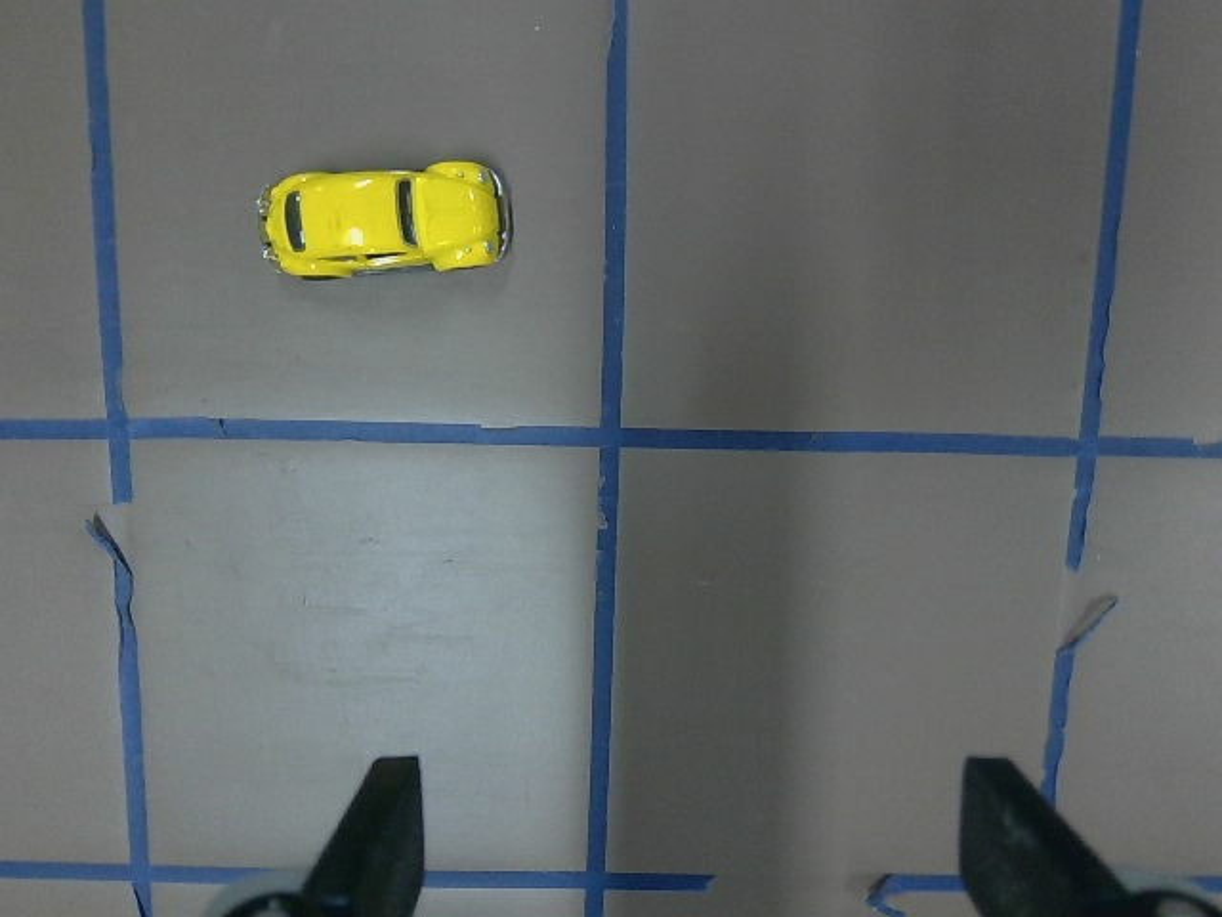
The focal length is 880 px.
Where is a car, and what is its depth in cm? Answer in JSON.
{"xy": [329, 224], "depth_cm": 39.3}
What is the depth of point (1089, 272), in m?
0.435
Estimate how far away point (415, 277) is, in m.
0.427
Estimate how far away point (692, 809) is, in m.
0.471
